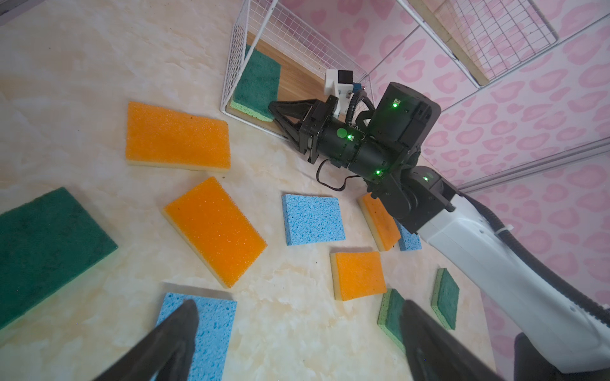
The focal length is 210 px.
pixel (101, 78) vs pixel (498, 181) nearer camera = pixel (101, 78)
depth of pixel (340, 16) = 50.6 centimeters
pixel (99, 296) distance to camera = 19.9 centimeters
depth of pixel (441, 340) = 6.9 centimeters
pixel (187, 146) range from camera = 27.1 centimeters
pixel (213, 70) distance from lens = 35.2 centimeters
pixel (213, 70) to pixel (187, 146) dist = 15.5 centimeters
